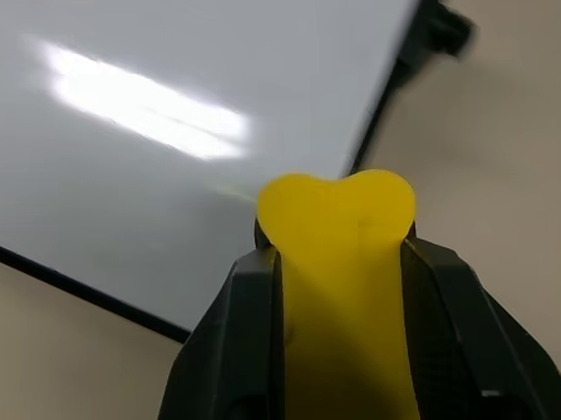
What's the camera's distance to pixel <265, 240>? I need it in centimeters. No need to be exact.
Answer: The depth is 10 centimeters.
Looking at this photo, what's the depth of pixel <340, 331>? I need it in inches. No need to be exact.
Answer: 4 inches.
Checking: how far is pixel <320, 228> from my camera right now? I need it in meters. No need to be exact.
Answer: Estimated at 0.10 meters.
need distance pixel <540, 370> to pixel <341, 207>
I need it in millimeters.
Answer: Estimated: 45 millimeters.
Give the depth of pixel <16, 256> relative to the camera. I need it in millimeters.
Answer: I'd estimate 166 millimeters.
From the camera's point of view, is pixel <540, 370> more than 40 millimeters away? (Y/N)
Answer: Y
